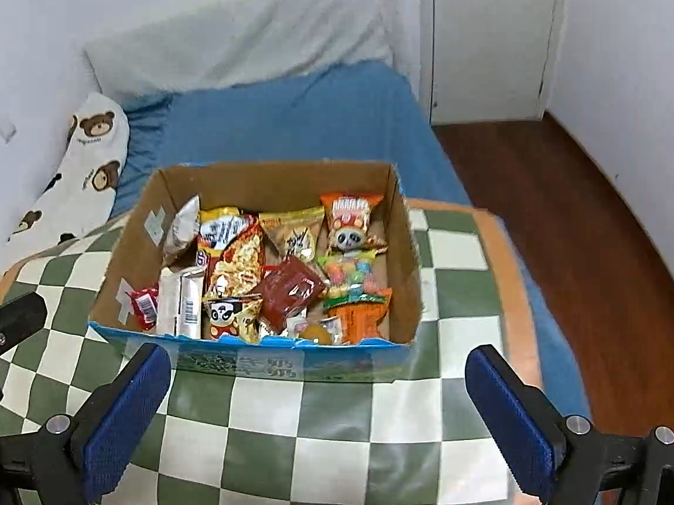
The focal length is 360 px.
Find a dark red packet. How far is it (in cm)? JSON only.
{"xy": [290, 287], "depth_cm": 42.1}
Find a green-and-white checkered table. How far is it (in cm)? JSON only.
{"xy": [320, 432], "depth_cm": 35.8}
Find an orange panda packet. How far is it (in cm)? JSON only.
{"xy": [351, 220], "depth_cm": 46.9}
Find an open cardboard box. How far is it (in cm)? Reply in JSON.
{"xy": [278, 177], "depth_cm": 48.4}
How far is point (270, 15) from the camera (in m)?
1.43
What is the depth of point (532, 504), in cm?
26.7
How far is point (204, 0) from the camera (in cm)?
136.9
